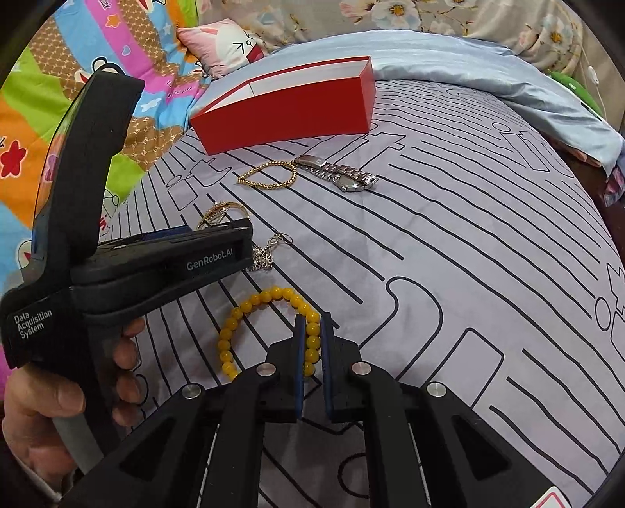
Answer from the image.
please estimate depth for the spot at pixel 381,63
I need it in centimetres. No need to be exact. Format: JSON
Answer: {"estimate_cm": 33}
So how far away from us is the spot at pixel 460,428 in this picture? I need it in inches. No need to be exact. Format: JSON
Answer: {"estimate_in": 2}
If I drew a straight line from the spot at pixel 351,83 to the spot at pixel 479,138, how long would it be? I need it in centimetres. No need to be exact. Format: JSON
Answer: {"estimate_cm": 15}
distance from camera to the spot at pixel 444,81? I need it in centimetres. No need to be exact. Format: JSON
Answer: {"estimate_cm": 31}
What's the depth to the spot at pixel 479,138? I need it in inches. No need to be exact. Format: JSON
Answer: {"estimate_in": 7}
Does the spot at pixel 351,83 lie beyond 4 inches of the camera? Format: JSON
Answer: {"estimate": true}
